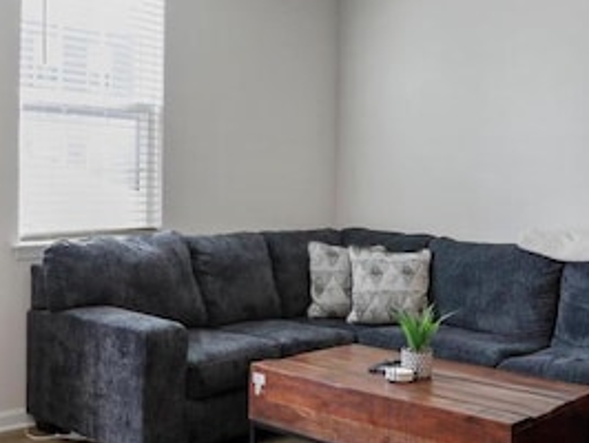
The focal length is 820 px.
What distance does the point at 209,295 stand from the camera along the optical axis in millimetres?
4270

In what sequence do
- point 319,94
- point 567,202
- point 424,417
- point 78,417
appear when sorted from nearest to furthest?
point 424,417 → point 78,417 → point 567,202 → point 319,94

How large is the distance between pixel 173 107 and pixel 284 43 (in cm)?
102

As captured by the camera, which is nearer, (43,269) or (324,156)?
(43,269)

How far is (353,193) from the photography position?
5.55 meters

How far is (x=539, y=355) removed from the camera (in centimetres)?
379

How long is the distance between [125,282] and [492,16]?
2622 millimetres

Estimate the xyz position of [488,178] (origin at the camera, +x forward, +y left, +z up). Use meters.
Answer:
(4.87, -1.12, 0.26)

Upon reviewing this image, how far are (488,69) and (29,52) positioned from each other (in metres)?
2.59

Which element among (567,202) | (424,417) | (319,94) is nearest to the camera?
(424,417)

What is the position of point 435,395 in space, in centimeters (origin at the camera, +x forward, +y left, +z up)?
(293, -49, -61)

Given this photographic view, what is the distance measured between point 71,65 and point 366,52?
6.97 feet

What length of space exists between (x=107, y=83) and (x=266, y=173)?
50.5 inches

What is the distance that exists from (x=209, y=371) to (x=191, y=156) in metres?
1.58

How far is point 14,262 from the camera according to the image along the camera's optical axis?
12.7 ft

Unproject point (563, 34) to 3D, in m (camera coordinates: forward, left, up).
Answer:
(4.54, -1.45, 1.02)

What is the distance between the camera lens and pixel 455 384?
3.09 meters

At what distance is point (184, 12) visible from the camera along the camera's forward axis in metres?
4.62

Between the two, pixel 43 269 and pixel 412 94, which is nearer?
pixel 43 269

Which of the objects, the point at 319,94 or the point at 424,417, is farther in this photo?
the point at 319,94

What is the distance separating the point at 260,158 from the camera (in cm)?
511

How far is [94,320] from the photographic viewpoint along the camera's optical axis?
3.54 meters

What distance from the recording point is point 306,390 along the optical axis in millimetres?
3139
